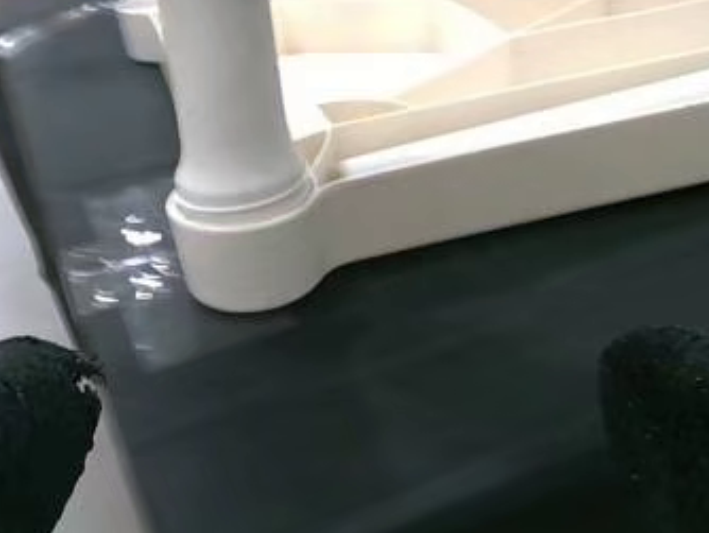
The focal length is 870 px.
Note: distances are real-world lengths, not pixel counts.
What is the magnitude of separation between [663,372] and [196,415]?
0.194 meters

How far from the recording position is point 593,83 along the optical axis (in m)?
0.374

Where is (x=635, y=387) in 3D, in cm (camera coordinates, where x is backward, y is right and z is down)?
(-9.4, 3.0, 1.3)

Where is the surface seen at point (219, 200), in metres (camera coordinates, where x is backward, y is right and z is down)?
(-0.284, -0.046, -0.021)

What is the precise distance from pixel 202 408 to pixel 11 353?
0.182 metres

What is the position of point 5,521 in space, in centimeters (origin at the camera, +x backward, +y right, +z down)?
(-7.3, -3.1, 2.3)

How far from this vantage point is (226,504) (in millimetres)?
229

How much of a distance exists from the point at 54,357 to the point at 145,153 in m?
0.374

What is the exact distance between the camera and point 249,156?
28.1cm

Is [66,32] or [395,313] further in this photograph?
[66,32]

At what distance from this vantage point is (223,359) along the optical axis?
0.934 feet

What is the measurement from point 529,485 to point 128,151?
301 mm

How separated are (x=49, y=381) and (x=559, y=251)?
264 millimetres

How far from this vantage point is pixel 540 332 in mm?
286

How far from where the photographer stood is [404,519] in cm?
22.1

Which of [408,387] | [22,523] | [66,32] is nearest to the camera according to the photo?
[22,523]

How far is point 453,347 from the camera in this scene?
28.2cm

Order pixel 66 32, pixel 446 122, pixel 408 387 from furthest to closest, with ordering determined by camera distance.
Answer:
pixel 66 32 → pixel 446 122 → pixel 408 387

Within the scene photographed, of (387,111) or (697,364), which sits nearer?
(697,364)

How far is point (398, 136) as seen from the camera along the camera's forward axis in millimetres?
344

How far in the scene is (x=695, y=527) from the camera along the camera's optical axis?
3.32 inches

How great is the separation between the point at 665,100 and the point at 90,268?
242 millimetres
